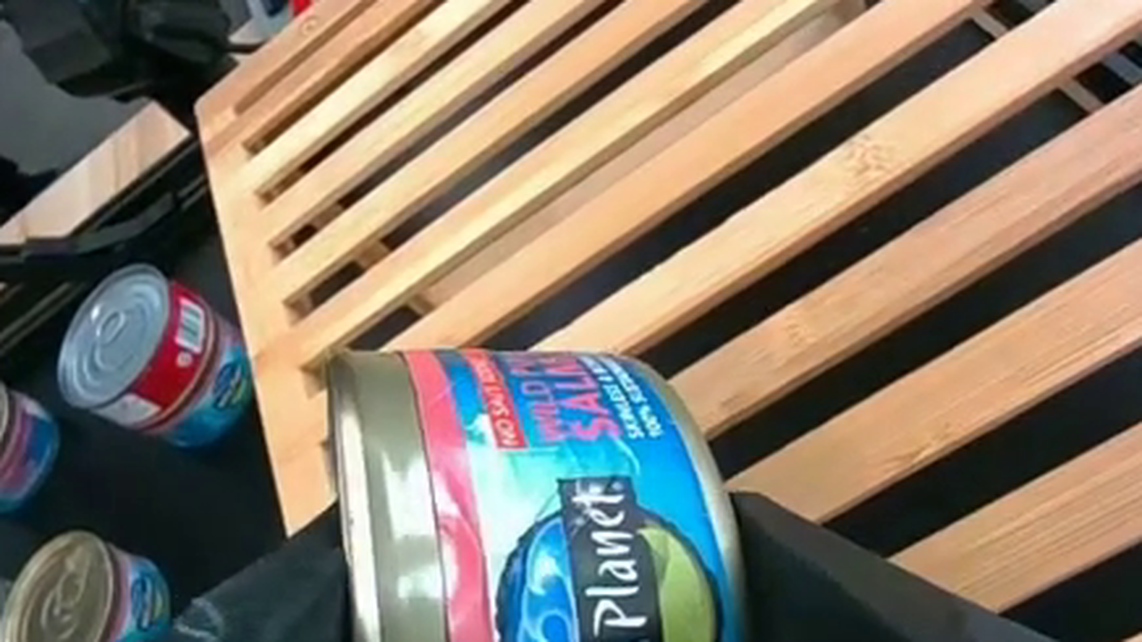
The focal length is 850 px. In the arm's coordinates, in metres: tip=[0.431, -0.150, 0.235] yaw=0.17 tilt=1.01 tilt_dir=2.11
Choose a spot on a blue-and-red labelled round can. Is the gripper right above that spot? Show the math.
Blue-and-red labelled round can: pixel (543, 611)
Spot straight below the gripper: (568, 537)
Offset right in the image ≈ 0.005 m (measured parallel to the ground, though from here the point appears left of the landing spot)
Offset up in the image ≈ -0.015 m
Image right, in the arm's axes = (cos(yaw), sin(yaw)) = (cos(0.17), sin(0.17)) = (0.986, 0.169)
Image up, in the arm's axes = (-sin(yaw), cos(yaw)) = (-0.169, 0.986)
Move = offset right * image right + offset up * image up = 0.005 * (0.986, 0.169) + (-0.015) * (-0.169, 0.986) = (0.007, -0.014) m
Target = tip + move = (0.431, -0.150) + (0.007, -0.014) = (0.438, -0.164) m
Length of the move = sqrt(0.007^2 + (-0.014)^2) = 0.016 m
Lined up (within 0.02 m)? 0.016 < 0.02, so yes
